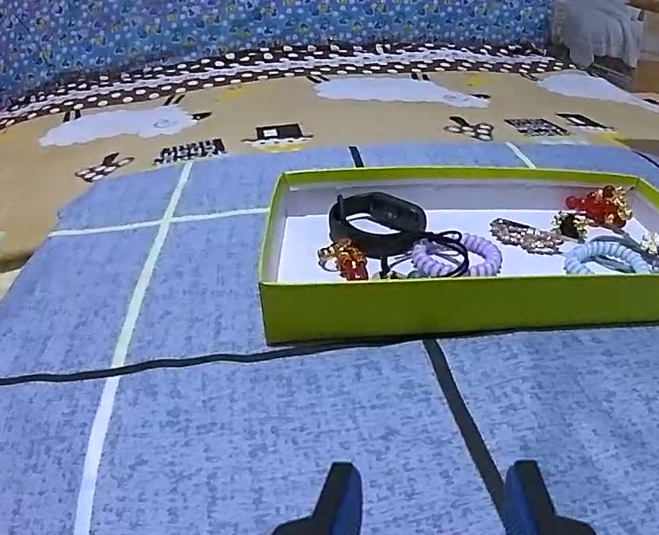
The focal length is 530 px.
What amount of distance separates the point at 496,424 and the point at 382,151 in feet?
1.110

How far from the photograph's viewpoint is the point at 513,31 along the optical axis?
4.845 feet

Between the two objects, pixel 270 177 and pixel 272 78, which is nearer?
pixel 270 177

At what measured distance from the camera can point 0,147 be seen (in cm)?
91.5

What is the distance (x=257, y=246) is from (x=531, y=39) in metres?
1.502

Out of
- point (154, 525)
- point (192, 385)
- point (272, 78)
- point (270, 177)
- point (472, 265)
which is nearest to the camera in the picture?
point (154, 525)

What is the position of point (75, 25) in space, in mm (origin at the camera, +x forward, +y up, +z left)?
(1229, 664, 710)

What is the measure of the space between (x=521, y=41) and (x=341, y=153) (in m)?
1.299

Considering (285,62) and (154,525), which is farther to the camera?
(285,62)

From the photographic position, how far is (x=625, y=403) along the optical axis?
0.209 meters

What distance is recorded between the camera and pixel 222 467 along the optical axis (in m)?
0.197

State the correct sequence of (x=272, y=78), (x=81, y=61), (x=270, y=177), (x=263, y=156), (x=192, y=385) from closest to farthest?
(x=192, y=385)
(x=270, y=177)
(x=263, y=156)
(x=272, y=78)
(x=81, y=61)

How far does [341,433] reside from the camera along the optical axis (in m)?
0.207

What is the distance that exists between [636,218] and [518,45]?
134.5cm

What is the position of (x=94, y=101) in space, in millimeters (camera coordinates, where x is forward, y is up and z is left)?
(1116, 393, 555)

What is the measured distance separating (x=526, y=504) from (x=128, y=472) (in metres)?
0.162

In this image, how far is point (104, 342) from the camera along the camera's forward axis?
10.60 inches

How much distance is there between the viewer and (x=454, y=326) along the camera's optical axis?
0.256 metres

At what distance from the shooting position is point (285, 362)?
249mm

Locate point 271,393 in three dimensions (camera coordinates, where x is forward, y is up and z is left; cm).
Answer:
(23.1, -5.5, 2.6)

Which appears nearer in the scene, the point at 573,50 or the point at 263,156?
the point at 263,156

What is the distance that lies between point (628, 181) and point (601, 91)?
939 mm

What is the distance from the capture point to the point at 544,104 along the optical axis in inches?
38.65
